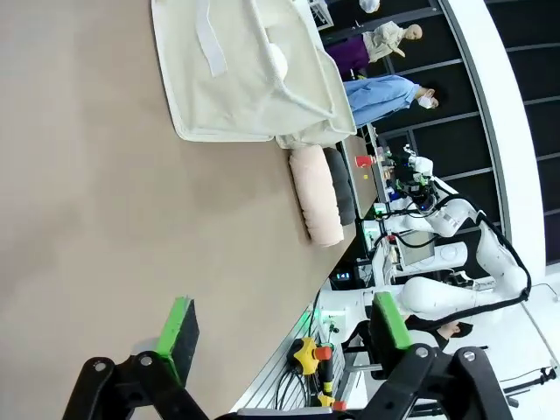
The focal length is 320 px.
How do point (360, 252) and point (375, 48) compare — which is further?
point (375, 48)

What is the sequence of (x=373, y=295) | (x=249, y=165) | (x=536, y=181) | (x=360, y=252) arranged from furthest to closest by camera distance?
1. (x=536, y=181)
2. (x=360, y=252)
3. (x=373, y=295)
4. (x=249, y=165)

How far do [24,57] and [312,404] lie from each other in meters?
1.01

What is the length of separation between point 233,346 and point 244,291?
0.253ft

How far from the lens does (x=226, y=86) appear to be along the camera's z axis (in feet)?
1.04

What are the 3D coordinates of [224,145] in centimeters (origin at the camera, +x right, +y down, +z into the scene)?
(-7.9, -9.9, 44.2)

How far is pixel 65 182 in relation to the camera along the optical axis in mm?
209

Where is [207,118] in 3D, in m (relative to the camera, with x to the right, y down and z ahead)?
(-0.081, -0.108, 0.341)

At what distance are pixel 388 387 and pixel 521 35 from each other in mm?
4938

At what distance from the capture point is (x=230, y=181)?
0.44m

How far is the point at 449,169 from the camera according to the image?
3893mm

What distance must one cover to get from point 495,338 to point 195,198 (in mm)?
3508

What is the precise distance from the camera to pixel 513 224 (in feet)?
10.73

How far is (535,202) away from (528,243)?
53.1 centimetres

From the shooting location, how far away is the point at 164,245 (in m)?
0.30

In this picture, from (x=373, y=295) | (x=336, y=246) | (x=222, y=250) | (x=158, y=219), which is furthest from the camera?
(x=373, y=295)

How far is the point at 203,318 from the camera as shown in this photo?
329mm

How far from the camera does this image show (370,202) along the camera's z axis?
8.443 feet

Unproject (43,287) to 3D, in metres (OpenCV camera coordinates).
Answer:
(-0.166, 0.051, 0.176)

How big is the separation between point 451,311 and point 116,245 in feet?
3.08

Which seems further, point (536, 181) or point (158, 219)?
point (536, 181)

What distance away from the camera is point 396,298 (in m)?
0.95

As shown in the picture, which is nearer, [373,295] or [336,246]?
[336,246]
